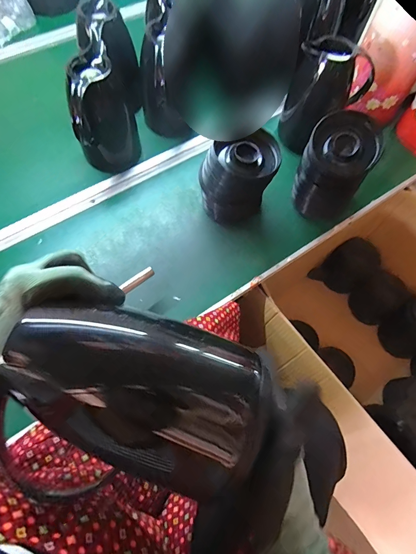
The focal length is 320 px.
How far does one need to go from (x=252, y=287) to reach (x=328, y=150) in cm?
29.3

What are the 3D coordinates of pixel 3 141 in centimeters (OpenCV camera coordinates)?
(-48.6, -32.2, 75.8)

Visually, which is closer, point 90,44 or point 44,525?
point 44,525

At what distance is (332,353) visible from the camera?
2.955ft

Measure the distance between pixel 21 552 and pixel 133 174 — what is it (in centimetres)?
65.1

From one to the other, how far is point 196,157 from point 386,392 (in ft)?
2.75

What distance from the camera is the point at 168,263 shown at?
64.4cm

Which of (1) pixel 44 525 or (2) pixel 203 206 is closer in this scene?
(1) pixel 44 525

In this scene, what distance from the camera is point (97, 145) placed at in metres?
0.66

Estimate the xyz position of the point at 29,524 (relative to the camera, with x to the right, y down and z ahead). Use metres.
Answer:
(-0.132, 0.184, 0.237)

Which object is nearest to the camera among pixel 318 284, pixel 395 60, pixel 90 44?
pixel 90 44

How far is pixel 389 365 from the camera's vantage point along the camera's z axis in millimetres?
952

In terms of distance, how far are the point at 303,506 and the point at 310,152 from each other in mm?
572

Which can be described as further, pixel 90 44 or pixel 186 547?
pixel 90 44

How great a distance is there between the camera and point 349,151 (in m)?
0.58

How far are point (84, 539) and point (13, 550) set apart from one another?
0.160 feet

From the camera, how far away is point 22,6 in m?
0.88

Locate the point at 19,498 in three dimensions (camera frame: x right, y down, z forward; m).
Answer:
(-0.152, 0.179, 0.258)

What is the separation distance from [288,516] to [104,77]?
0.67 metres

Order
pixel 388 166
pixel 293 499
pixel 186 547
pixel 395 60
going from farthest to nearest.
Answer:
pixel 388 166
pixel 395 60
pixel 186 547
pixel 293 499

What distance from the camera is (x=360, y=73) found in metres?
0.74

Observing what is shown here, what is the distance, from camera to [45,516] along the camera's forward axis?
0.25m

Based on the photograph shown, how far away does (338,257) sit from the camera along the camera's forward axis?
1013 mm
